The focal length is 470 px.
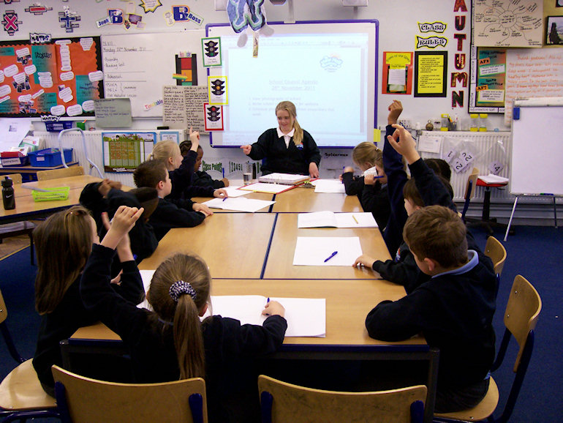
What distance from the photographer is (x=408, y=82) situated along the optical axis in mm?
4832

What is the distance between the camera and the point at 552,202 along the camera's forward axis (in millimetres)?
4934

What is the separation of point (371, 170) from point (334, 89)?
2.01 meters

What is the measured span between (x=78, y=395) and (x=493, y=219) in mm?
4747

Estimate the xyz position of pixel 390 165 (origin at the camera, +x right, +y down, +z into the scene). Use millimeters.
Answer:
(551, -231, 2395)

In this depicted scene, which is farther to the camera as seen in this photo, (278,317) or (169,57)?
(169,57)

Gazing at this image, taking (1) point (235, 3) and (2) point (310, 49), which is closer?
(1) point (235, 3)

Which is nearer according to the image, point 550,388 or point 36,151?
point 550,388

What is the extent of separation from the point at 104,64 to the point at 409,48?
3219mm

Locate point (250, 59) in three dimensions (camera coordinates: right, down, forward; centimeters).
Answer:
(-32, -155, 484)

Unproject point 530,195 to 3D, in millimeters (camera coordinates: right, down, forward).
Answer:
(2397, -151, 4570)

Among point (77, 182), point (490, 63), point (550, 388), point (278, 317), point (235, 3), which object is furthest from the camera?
point (490, 63)

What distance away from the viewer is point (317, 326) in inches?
55.2

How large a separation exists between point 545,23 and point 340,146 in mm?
2287

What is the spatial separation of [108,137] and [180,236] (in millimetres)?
3342

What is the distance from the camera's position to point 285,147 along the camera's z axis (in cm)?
419

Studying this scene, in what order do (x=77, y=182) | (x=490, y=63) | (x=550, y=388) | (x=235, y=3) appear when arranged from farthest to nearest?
1. (x=490, y=63)
2. (x=77, y=182)
3. (x=235, y=3)
4. (x=550, y=388)

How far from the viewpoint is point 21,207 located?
3.06 m

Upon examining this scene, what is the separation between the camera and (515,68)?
471 cm

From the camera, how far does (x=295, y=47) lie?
4.77m

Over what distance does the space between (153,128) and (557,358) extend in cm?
428

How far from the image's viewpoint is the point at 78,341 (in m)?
1.38

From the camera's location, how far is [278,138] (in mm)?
4219
